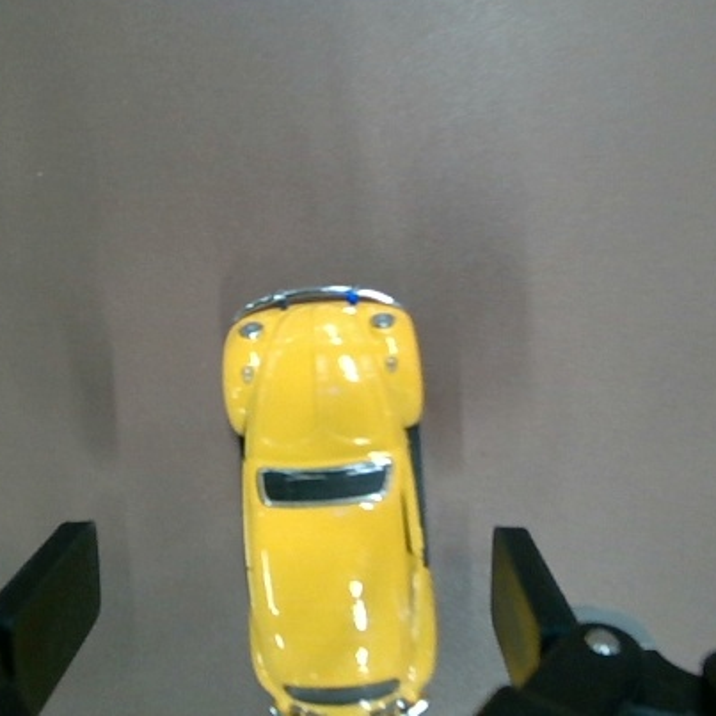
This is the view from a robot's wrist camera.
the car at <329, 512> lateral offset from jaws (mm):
7 to the right
